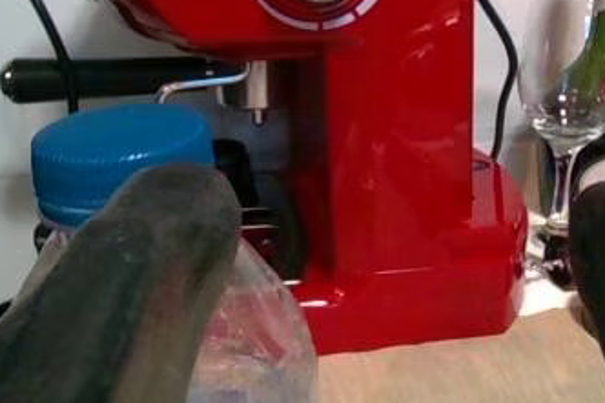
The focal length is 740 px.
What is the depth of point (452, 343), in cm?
44.7
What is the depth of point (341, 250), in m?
0.43
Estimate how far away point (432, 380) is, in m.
0.42
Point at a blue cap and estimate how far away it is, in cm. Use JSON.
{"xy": [88, 152], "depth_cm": 11.8}
